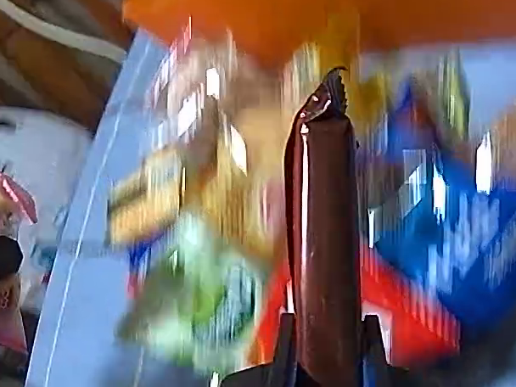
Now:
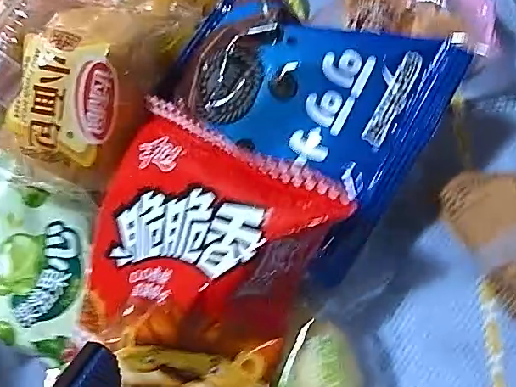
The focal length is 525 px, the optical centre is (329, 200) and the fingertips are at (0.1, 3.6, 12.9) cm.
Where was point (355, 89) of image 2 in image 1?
[482, 230]
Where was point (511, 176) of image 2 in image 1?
out of view
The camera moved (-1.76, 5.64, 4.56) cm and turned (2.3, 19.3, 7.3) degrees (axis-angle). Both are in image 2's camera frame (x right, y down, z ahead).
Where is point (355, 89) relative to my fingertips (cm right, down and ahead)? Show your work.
In image 1: (482, 230)
Lens distortion: small
Without the rotation = (482, 230) rotated by (-2.3, -19.3, -7.3) degrees = (305, 242)
Parallax in y = 242 - 89 = 153 px
Pixels from centre = 242 - 200 = 42 px
Depth = (focal length * move down - pixels from centre * move ahead) / parallax = (525 * 5.64 - 42 * 4.56) / 153 = (2961 - 191.52) / 153 = 2769.48 / 153 = 18.1 cm
Right of the camera = (x - centre x) * depth / focal length = (355 - 329) * 18.1 / 525 = 0.9 cm
Down from the camera = (y - centre y) * depth / focal length = (89 - 200) * 18.1 / 525 = -3.8 cm
From the fingertips = (right, down, depth) - fingertips = (0.9, -3.8, 18.1) - (0.1, 3.6, 12.9) = (0.8, -7.4, 5.2) cm
Would closing now pinch that exact spot? no
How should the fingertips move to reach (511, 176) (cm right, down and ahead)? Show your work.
In image 1: out of view, so can't triangulate
Depth by eye: about 17.3 cm
Right of the camera: about 6.3 cm
Down from the camera: about -0.8 cm
From the fingertips = (right, down, depth) - fingertips = (6.3, -0.8, 17.3) - (0.1, 3.6, 12.9) = (6.2, -4.4, 4.4) cm
Would closing now pinch that exact spot? no
